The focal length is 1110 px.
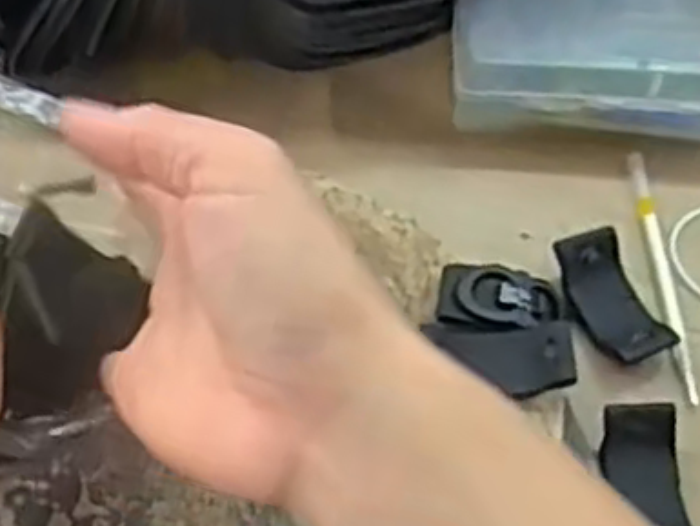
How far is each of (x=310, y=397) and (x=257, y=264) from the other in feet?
0.103

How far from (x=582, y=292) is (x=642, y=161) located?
0.253 ft

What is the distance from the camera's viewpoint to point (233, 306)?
244mm

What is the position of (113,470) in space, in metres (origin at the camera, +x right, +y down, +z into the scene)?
(-0.087, 0.077, 0.402)

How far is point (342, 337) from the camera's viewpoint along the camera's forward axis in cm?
24.2

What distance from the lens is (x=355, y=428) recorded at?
0.243 meters

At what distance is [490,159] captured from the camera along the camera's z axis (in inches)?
19.97

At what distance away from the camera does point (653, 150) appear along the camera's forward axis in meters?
0.507

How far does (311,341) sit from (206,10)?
0.271 metres

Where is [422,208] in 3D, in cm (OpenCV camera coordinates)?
(3.0, -2.3, 49.0)

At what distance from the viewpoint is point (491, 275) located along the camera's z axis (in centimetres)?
44.5

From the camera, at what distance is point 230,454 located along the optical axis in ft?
0.834

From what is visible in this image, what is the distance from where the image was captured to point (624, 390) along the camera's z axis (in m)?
0.452

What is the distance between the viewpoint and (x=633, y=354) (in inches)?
17.63

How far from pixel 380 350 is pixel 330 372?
0.012 meters

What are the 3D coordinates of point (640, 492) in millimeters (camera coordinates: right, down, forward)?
(106, 84, 421)

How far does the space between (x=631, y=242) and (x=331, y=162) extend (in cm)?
13.1
